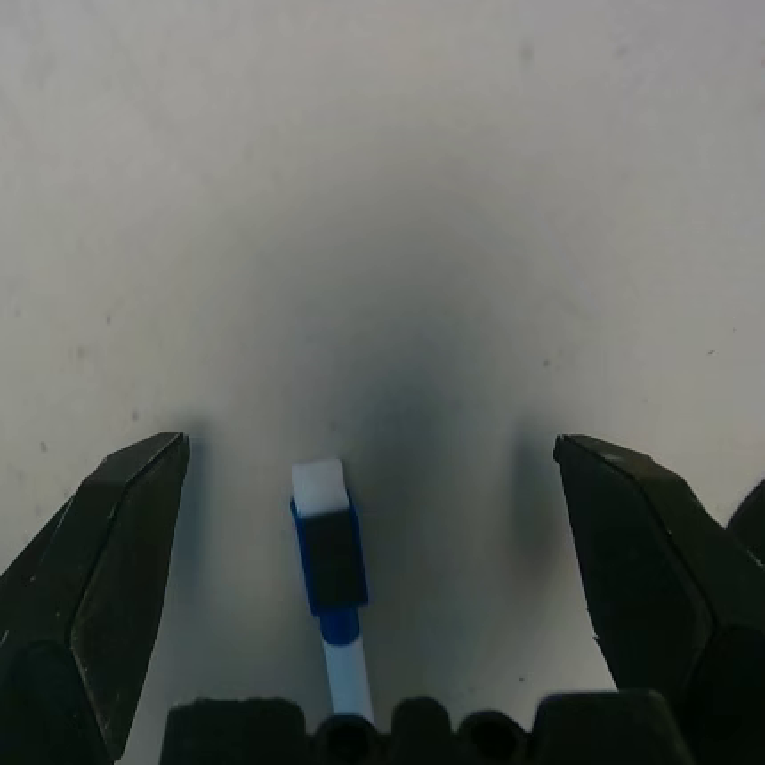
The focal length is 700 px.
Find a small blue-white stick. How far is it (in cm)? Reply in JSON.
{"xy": [324, 513], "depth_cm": 14.9}
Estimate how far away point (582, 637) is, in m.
0.176
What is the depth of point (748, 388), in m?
0.158
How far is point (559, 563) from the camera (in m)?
0.168
